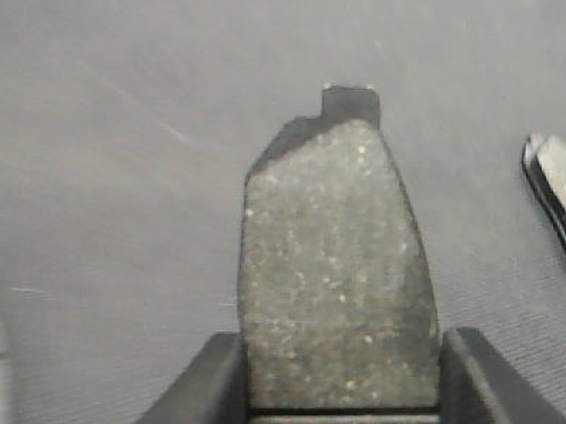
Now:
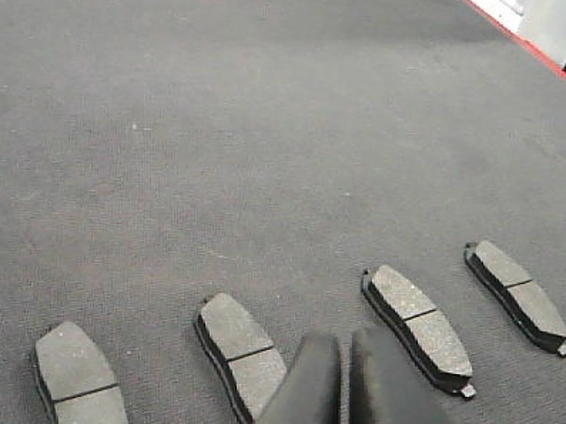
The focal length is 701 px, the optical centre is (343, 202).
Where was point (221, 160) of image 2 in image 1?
out of view
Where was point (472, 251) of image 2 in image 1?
[534, 153]
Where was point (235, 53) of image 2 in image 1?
out of view
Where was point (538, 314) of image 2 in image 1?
out of view
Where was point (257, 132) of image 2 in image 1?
out of view
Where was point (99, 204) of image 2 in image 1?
[24, 44]
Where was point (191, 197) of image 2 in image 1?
[161, 41]
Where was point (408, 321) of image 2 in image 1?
[429, 264]
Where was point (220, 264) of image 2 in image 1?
[186, 153]
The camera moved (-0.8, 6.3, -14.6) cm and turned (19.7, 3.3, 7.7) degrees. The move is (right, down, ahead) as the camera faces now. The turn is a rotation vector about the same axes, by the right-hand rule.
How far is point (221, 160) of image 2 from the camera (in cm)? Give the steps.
Same point in image 1: out of view, so can't triangulate
Estimated depth ≈ 56.7 cm
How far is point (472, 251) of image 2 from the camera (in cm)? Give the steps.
Same point in image 1: (534, 153)
Lens distortion: small
With the camera's turn undone = (534, 153) rotated by (-19.7, -3.3, -7.7) degrees = (504, 374)
Disparity in y = 374 - 251 = 123 px
Pixels from centre = 374 - 202 = 172 px
Depth = (focal length · move down - pixels from centre · move ahead) / disparity = (701 · 6.3 - 172 · (-14.6)) / 123 = (4416.3 - (-2511.2)) / 123 = 6927.5 / 123 = 56.3 cm
